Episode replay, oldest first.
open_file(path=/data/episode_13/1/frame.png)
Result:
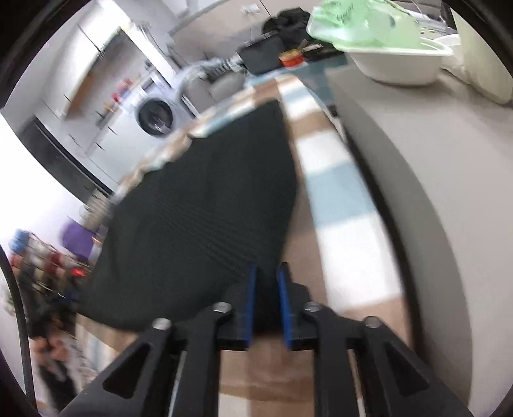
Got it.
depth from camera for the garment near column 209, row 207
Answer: 20.1 centimetres
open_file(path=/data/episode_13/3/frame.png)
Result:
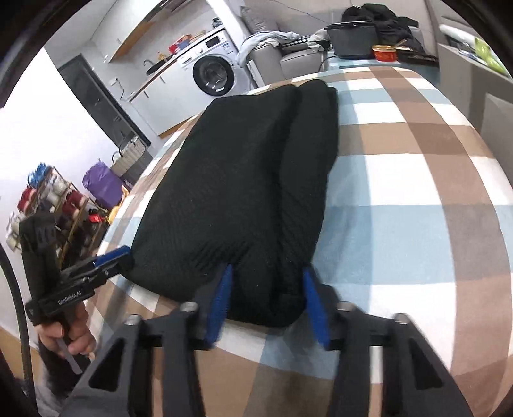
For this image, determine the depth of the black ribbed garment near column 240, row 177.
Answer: 17.0 centimetres
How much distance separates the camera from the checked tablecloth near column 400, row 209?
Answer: 12.9 centimetres
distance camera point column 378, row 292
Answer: 10.7 centimetres
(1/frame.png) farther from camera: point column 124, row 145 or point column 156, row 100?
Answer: Point column 124, row 145
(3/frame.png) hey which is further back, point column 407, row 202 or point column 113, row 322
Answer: Point column 113, row 322
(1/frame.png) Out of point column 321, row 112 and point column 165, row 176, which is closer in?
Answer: Point column 321, row 112
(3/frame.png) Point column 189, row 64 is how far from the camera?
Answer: 139.0 centimetres
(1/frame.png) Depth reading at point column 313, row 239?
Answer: 13.6 centimetres
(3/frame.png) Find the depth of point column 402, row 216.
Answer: 12.6 centimetres
